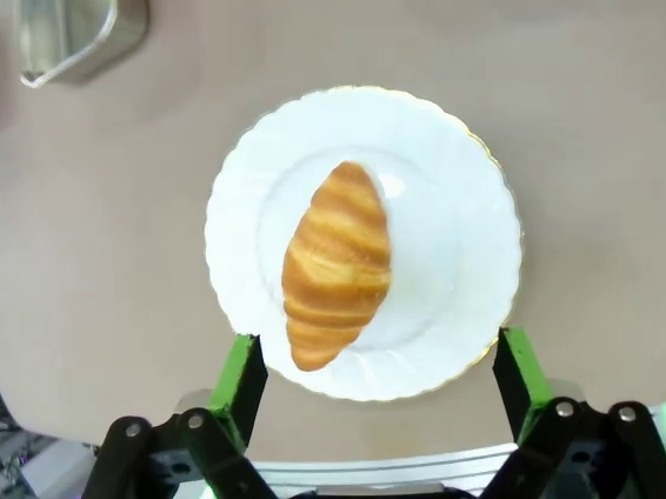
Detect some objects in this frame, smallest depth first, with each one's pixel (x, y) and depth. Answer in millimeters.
golden brown croissant: [337, 271], 251 mm
white plate: [454, 225], 269 mm

